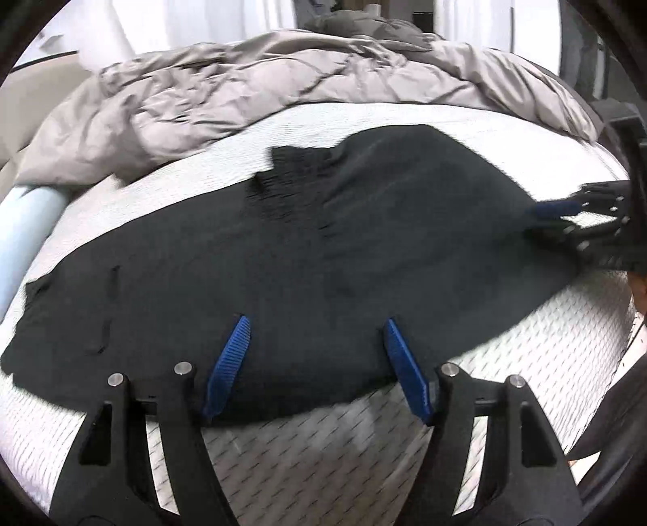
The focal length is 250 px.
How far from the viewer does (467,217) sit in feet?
0.585

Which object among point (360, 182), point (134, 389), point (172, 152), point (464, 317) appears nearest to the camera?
point (134, 389)

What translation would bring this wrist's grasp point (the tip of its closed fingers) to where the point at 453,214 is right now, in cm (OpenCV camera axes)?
(11.2, -6.9, 5.1)

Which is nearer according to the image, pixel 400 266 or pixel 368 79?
pixel 400 266

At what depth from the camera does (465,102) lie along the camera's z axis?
1.633 ft

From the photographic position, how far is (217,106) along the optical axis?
1.532 ft

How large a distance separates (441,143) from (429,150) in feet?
0.112

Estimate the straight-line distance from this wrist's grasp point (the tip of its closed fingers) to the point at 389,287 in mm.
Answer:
54

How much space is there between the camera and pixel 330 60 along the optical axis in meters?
0.525

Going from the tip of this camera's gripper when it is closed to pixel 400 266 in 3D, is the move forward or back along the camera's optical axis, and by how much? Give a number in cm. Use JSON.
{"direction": "forward", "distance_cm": 3.3}

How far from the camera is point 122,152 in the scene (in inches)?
15.64

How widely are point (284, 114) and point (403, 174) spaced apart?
1.394ft

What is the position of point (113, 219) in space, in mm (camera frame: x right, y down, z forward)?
(-341, -61, 310)

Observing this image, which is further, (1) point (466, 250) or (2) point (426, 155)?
(2) point (426, 155)

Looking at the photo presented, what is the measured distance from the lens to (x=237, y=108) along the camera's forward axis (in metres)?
0.476

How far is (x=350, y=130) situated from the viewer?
396 mm

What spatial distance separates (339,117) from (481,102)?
0.447 metres

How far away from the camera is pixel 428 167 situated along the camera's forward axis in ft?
0.723

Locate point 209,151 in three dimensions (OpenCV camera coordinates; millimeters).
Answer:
(-214, -207, 430)

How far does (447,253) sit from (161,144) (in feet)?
1.762

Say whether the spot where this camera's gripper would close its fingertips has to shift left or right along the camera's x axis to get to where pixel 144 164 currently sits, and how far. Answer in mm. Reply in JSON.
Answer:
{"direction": "left", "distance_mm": 360}

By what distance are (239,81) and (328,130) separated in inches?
12.76

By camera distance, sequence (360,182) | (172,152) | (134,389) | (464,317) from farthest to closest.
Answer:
(172,152)
(360,182)
(464,317)
(134,389)

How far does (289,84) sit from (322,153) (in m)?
0.445

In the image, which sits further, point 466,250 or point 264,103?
point 264,103

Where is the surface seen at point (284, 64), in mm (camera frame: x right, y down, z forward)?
(-85, -500, 504)

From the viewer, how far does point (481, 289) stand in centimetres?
14.6
